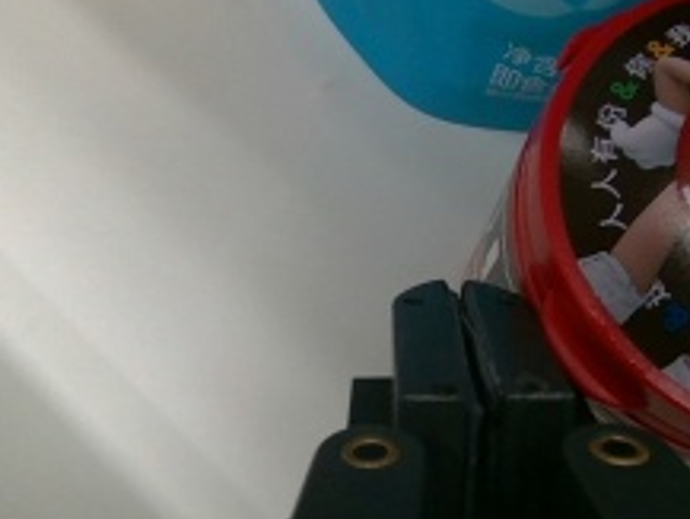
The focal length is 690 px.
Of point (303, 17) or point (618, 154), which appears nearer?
point (618, 154)

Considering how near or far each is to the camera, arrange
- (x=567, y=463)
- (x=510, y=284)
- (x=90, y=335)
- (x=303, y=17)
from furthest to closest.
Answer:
(x=303, y=17)
(x=90, y=335)
(x=510, y=284)
(x=567, y=463)

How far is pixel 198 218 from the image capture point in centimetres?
16.4

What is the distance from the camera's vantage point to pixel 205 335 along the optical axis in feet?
0.506

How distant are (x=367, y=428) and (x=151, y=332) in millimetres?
92

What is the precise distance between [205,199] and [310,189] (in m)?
0.025

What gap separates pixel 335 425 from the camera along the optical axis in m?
0.148

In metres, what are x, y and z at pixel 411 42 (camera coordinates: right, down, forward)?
(0.015, -0.047, 0.152)

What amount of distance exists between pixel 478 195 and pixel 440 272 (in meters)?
0.021

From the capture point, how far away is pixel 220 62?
0.583 feet

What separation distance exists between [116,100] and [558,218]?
130 mm

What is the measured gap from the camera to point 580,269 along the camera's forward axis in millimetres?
75

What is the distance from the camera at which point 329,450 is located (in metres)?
0.070

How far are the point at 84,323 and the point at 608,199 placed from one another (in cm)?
11.9

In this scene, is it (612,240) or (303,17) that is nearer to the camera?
(612,240)

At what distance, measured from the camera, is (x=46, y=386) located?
150 millimetres

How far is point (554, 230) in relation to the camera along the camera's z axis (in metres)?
0.076

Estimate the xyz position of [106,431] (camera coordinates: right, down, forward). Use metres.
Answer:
(-0.050, 0.036, 0.147)

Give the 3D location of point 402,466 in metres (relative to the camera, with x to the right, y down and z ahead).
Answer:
(0.006, 0.020, 0.066)

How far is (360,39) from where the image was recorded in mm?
170

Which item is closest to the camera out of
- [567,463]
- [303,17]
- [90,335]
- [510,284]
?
[567,463]

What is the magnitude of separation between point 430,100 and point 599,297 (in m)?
0.100

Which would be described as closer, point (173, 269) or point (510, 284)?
point (510, 284)
